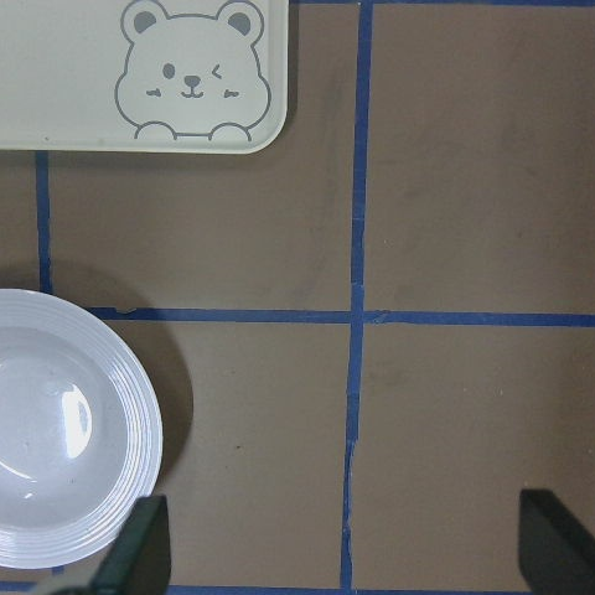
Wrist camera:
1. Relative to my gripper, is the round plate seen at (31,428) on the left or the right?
left
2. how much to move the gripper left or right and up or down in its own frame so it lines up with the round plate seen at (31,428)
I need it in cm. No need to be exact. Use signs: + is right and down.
(-23, 8)
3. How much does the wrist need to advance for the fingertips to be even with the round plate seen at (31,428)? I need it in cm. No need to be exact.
30
